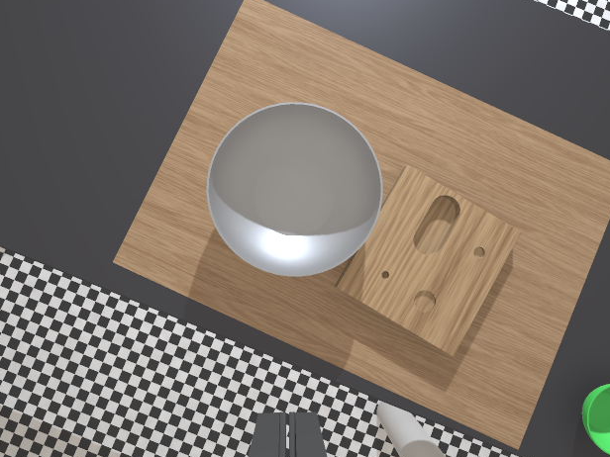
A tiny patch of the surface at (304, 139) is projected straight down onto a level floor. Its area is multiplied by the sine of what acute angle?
About 52°

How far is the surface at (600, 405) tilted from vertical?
About 90°

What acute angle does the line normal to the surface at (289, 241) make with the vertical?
About 31°

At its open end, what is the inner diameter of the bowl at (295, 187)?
About 0.182 m

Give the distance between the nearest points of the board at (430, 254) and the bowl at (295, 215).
About 0.019 m

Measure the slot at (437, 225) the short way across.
About 0.036 m

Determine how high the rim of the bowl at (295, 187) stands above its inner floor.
About 0.061 m

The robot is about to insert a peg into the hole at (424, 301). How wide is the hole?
About 0.025 m

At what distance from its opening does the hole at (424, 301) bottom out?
About 0.003 m

